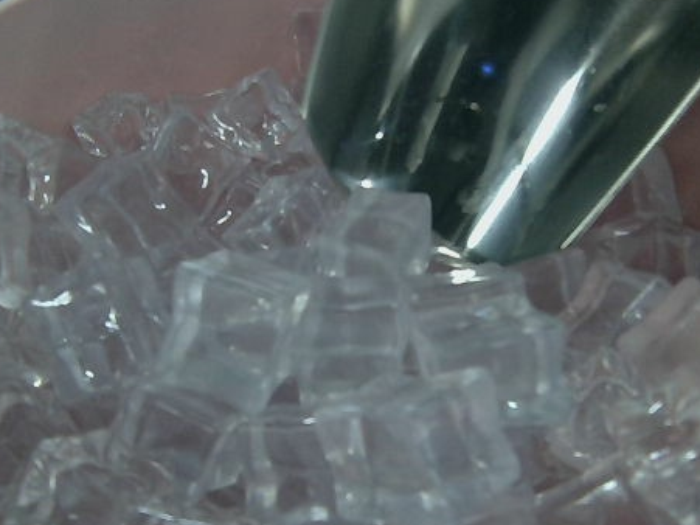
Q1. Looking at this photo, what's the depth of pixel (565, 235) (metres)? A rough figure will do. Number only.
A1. 0.18

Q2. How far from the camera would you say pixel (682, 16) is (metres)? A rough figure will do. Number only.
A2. 0.17

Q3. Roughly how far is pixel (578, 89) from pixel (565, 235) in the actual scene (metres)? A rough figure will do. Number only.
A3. 0.04

